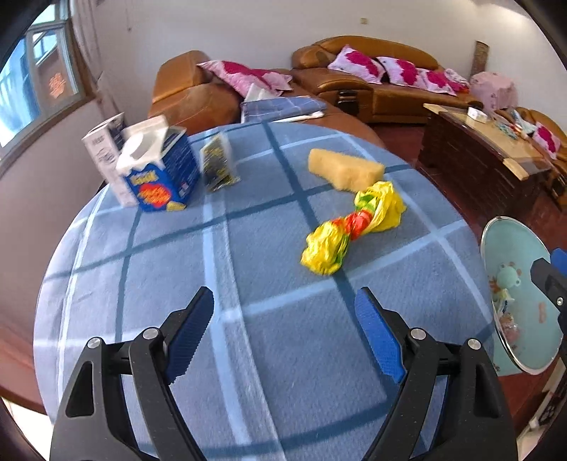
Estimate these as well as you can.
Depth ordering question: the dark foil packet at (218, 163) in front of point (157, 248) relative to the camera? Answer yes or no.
No
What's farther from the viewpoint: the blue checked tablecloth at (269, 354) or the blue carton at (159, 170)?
The blue carton sits farther back.
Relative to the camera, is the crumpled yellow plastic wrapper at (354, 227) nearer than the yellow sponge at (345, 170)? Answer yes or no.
Yes
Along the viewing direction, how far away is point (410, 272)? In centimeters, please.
Around 15.7 centimeters.
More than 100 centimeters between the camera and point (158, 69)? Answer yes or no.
Yes
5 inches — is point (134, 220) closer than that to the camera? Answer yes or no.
No
